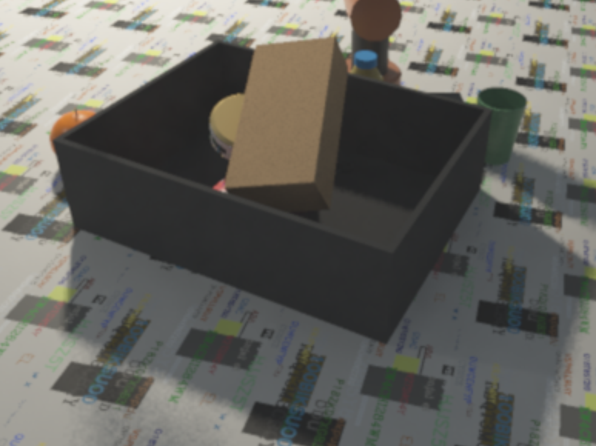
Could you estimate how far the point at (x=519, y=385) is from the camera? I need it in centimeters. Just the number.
68.2

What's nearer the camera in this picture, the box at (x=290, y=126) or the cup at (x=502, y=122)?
box

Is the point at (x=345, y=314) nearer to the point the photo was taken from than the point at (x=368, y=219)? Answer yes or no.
Yes.

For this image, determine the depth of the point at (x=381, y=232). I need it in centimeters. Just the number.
85.9

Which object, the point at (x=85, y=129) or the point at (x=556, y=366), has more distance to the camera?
point at (x=85, y=129)

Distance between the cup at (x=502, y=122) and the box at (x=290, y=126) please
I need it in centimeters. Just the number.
31.7

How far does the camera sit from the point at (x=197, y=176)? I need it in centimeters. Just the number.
96.1

